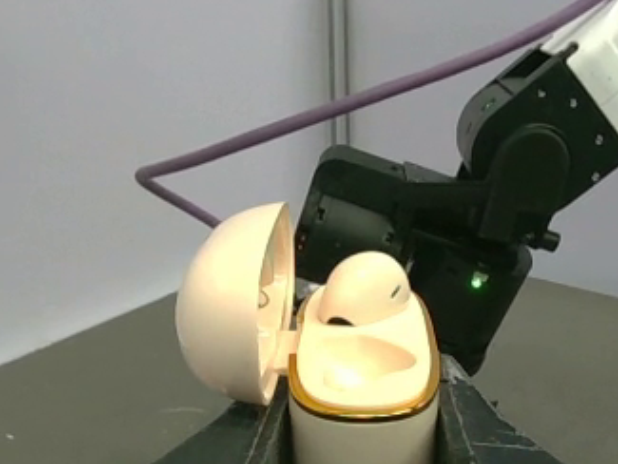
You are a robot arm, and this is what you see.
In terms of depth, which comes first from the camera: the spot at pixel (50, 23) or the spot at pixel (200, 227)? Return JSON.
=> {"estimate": "spot at pixel (50, 23)"}
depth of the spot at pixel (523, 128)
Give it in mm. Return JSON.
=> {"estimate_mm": 335}
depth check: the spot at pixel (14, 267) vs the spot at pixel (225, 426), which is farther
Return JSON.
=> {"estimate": "spot at pixel (14, 267)"}
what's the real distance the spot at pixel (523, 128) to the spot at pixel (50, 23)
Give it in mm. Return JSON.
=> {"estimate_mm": 548}
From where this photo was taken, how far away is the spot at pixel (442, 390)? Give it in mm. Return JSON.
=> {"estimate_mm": 120}
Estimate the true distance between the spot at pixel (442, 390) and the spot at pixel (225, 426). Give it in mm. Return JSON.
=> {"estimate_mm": 37}
